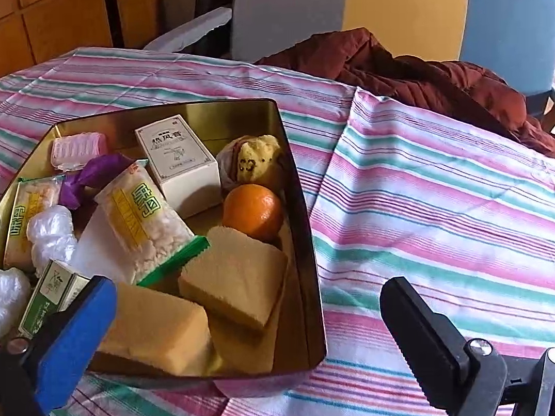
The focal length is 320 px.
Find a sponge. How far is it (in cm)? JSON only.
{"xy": [236, 276], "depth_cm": 19.6}
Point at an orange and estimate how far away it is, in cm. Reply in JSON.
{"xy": [253, 209], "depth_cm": 23.3}
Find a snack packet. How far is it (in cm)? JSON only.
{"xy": [38, 193], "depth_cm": 26.2}
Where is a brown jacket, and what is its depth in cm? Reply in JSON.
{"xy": [460, 90], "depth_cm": 46.8}
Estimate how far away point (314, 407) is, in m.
0.165
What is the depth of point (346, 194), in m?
0.315
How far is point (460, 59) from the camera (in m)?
0.747
